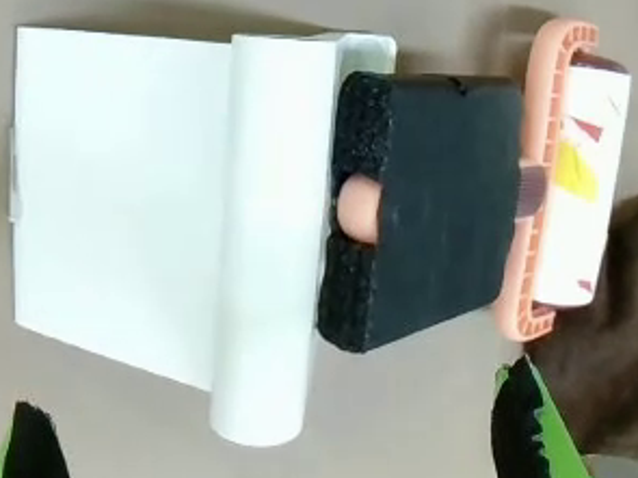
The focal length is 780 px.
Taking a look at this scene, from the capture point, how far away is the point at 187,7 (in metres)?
0.257

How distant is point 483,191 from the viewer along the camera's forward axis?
0.245 meters

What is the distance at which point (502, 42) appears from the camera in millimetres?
330

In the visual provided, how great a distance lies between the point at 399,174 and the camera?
0.211 metres

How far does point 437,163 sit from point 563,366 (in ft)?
0.710

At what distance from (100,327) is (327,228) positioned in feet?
0.279

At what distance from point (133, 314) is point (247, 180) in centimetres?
6.7

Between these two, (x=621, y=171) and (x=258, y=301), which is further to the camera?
(x=621, y=171)

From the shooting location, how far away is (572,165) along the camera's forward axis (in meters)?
0.307

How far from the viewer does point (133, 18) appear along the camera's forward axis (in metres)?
0.249

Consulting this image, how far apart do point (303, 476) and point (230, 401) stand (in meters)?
0.154

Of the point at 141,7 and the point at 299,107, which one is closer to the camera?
the point at 299,107

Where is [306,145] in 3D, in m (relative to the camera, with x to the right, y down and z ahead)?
(-0.003, -0.022, 0.187)

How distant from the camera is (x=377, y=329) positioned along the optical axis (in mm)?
223

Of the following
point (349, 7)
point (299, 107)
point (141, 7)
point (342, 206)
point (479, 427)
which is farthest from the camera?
point (479, 427)

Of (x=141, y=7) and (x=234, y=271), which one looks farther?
(x=141, y=7)

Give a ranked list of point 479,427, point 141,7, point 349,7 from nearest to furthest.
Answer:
point 141,7, point 349,7, point 479,427

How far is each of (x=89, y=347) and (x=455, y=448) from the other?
0.718ft

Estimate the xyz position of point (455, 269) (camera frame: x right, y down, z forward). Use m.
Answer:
(0.043, 0.010, 0.244)

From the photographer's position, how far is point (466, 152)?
0.762ft

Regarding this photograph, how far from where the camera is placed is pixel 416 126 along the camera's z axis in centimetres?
21.1

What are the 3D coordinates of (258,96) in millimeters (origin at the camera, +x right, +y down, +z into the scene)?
(-14, -34, 185)

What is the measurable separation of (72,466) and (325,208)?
0.533 ft
